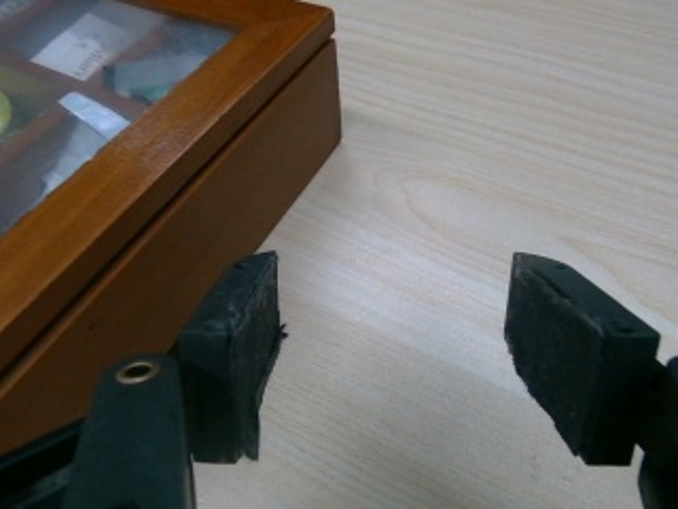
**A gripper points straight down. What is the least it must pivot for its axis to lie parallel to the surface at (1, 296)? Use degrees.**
89

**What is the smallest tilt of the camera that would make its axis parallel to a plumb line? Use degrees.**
34

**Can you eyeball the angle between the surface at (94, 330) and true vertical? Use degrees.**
1

